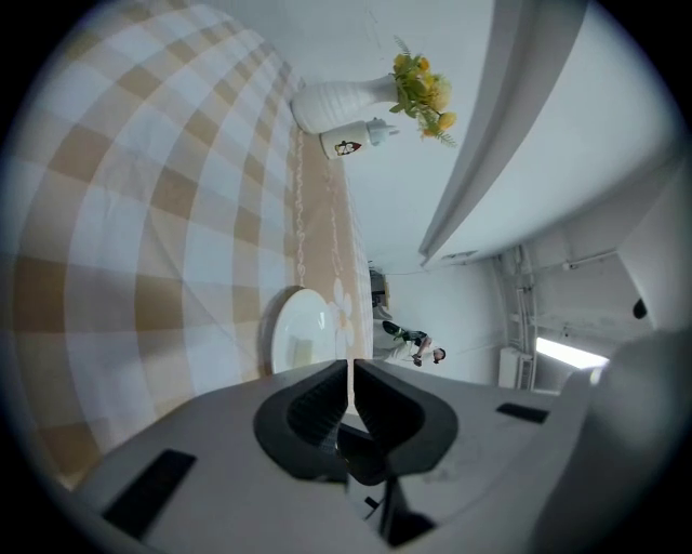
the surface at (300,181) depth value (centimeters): 25
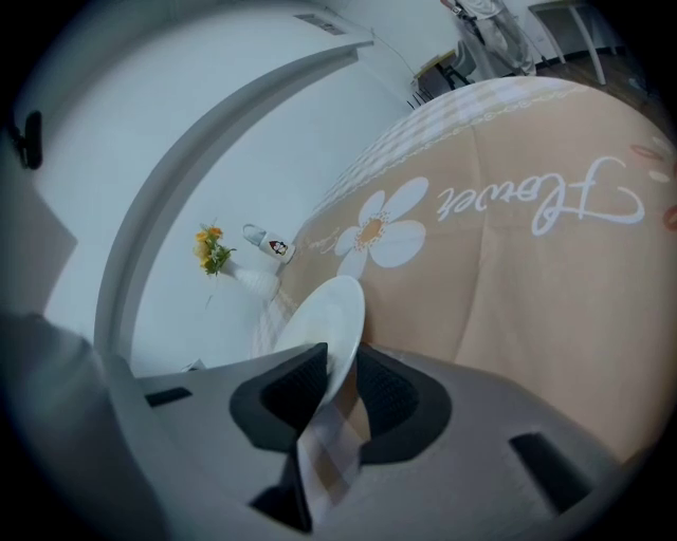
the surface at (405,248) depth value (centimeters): 15
